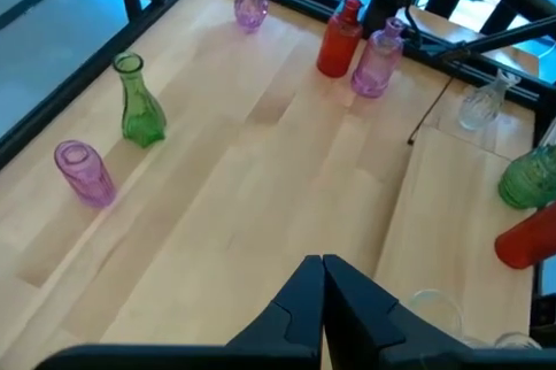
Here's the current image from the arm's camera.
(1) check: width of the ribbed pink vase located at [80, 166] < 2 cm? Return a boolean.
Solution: false
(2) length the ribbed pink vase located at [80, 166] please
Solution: 9.1 cm
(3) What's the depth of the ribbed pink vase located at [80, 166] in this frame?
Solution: 42.5 cm
